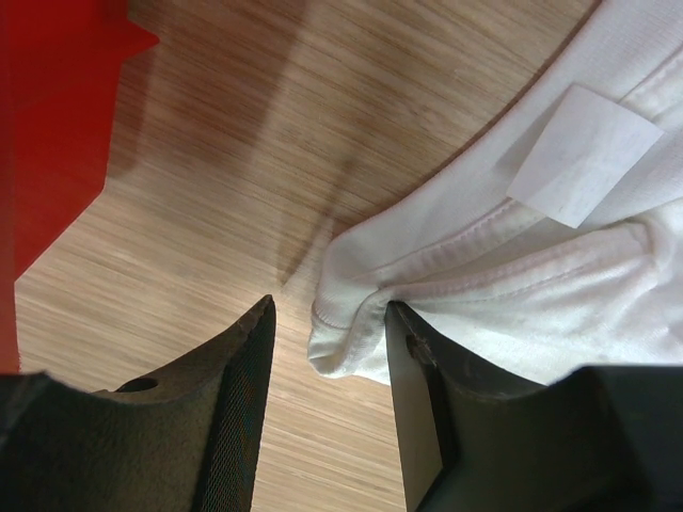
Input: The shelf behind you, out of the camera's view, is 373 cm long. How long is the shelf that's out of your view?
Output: 373 cm
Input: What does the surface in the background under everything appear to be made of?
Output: It appears to be made of wood or a wood-look material with a visible grain.
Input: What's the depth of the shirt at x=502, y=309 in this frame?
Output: 140 millimetres
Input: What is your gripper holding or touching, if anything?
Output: Your right finger appears to be touching the edge of the white fabric, but nothing is clearly gripped between the two fingers.
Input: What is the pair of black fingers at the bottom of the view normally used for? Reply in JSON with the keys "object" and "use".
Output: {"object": "black gripper fingers", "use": "grasping and holding objects"}
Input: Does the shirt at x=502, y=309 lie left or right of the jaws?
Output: right
